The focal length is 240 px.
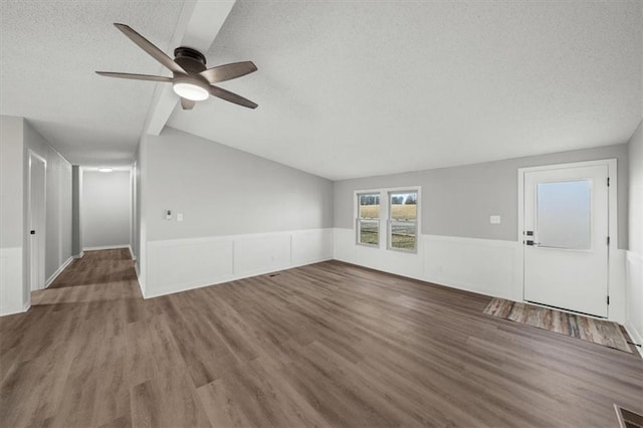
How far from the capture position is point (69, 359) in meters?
2.31

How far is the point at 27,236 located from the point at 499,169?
7.31m

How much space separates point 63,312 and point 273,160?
4235 mm

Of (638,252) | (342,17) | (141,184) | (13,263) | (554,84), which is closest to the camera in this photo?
(342,17)

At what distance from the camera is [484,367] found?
221cm

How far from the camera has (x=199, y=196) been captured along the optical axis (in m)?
4.52

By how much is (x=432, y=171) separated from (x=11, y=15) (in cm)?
551

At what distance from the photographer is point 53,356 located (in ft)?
7.70

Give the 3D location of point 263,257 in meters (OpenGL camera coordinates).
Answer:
(-1.31, -0.99, -5.47)

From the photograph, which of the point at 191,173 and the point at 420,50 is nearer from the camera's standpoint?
the point at 420,50

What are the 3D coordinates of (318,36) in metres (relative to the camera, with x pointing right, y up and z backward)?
(-0.02, 1.47, -2.00)

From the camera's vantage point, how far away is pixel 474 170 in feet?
14.2

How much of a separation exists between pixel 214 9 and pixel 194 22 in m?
0.21

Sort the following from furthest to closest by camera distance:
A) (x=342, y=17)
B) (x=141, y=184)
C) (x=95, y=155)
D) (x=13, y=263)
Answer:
(x=95, y=155), (x=141, y=184), (x=13, y=263), (x=342, y=17)

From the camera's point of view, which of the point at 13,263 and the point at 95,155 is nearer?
the point at 13,263

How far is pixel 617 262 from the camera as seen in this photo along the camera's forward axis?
3.11 m

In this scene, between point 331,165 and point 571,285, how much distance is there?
14.7 ft

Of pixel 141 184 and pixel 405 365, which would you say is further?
pixel 141 184

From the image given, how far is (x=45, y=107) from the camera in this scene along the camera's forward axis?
3102 millimetres

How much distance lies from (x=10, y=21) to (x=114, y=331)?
3016mm

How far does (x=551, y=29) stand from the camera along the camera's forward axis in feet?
5.53

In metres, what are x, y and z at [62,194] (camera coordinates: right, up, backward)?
(-6.20, 0.47, -5.80)

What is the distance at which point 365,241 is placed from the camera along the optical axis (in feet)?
20.9
